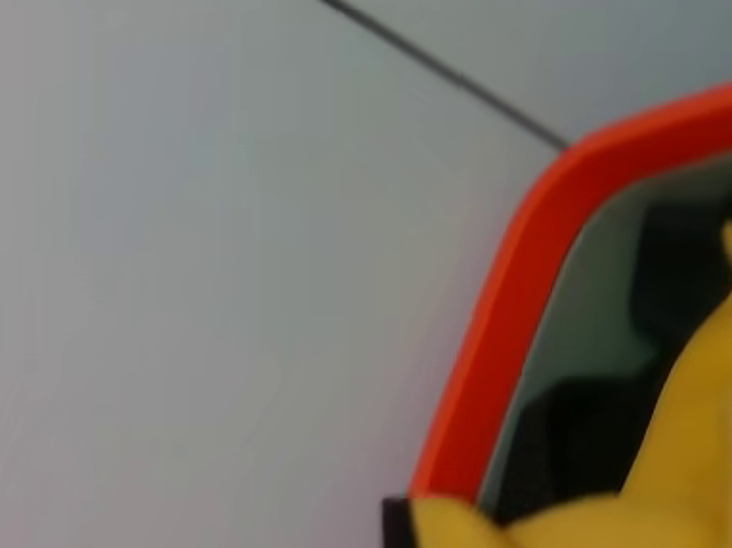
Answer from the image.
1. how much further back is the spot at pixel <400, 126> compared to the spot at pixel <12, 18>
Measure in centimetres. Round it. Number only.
6
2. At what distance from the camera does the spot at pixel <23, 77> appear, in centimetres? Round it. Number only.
37
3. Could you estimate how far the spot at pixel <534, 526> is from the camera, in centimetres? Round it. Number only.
35
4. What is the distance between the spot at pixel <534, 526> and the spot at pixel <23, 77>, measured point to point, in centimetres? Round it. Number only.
21
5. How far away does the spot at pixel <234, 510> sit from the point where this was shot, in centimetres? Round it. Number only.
40
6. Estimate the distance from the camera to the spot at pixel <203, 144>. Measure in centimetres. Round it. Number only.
40
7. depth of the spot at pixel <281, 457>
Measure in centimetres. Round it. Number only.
40
